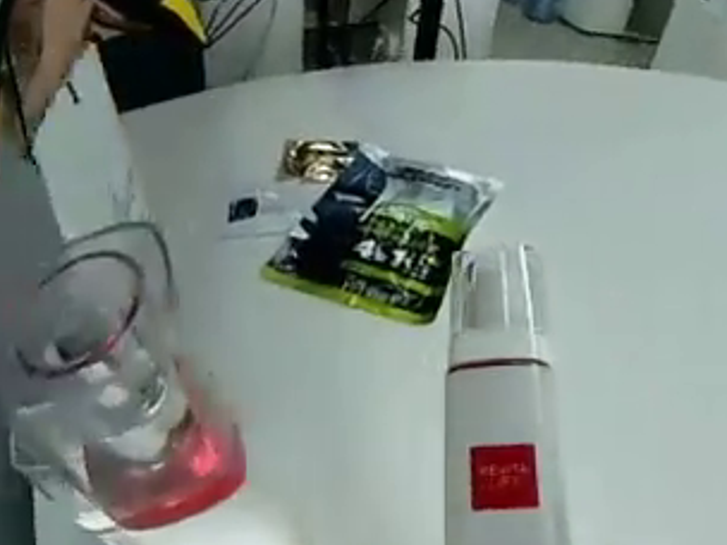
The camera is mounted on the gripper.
What's the depth of the red label near [503, 493] in this frame?
Answer: about 0.098 m
The red label near [503, 493] from the spot at [608, 228], distance?
Answer: about 0.303 m
The spot at [350, 87] is how far from the camera?
Answer: about 0.522 m
Estimate the real-world distance between the spot at [630, 378] and the spot at [288, 247].
Answer: about 0.229 m
what depth is the spot at [288, 247] at
Answer: about 0.335 m
Is the spot at [630, 378] or the spot at [99, 283] the nearer one?
Answer: the spot at [99, 283]
